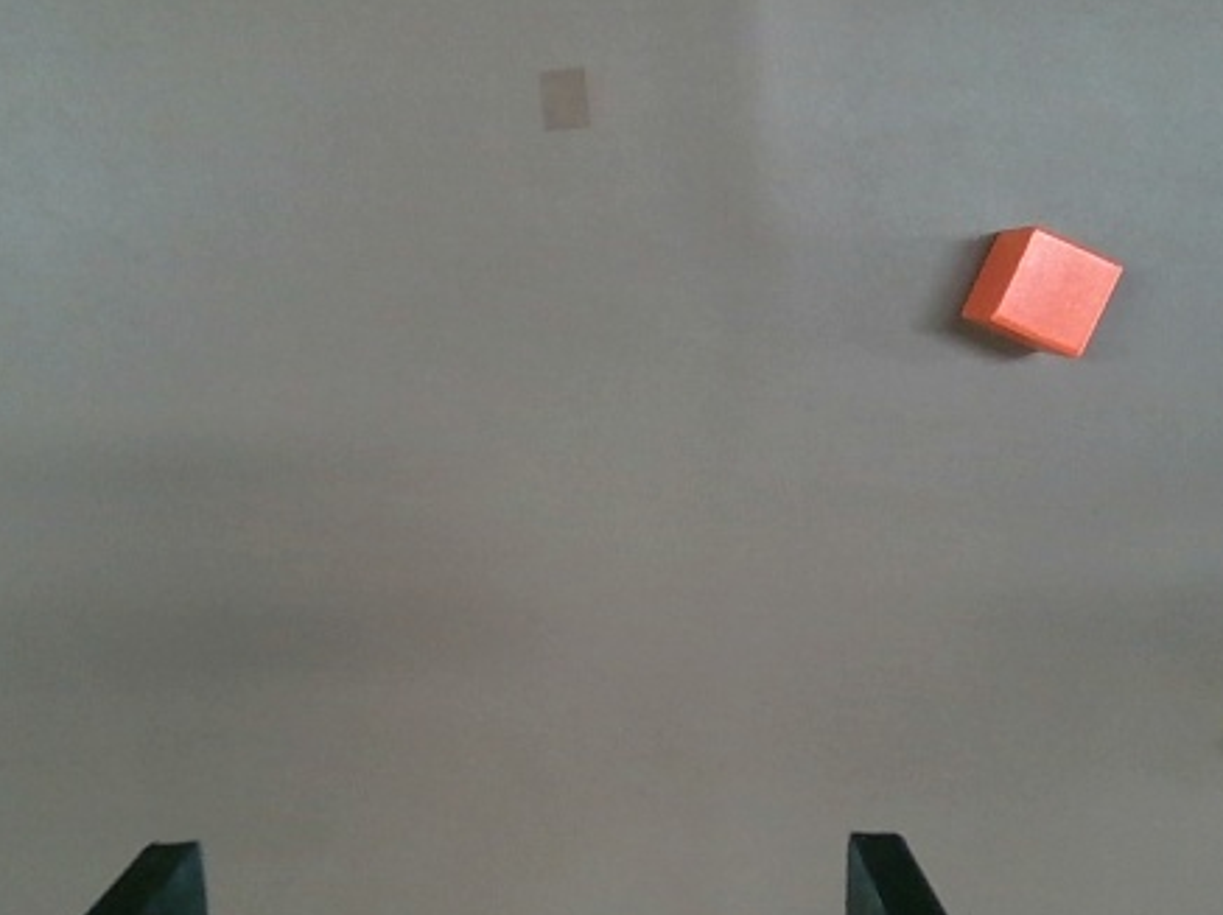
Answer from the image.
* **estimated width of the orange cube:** 0.058 metres
